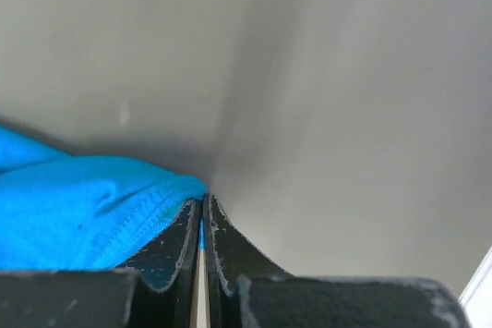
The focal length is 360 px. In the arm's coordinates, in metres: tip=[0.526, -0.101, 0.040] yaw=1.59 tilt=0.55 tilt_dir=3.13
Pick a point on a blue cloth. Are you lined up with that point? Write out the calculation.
Blue cloth: pixel (5, 201)
Where the gripper would land: (201, 183)
Offset right in the image: about -0.081 m
Offset up in the image: about 0.000 m
Image right, in the arm's axes = (cos(yaw), sin(yaw)) = (cos(1.59), sin(1.59)) = (-0.019, 1.000)
Image up, in the arm's axes = (-sin(yaw), cos(yaw)) = (-1.000, -0.019)
Move = offset right * image right + offset up * image up = -0.081 * (-0.019, 1.000) + 0.000 * (-1.000, -0.019) = (0.002, -0.081) m
New position = tip + move = (0.526, -0.101) + (0.002, -0.081) = (0.528, -0.182) m
Length of the move = sqrt(0.002^2 + (-0.081)^2) = 0.081 m
Lined up (within 0.02 m)? 0.081 >= 0.02, so no
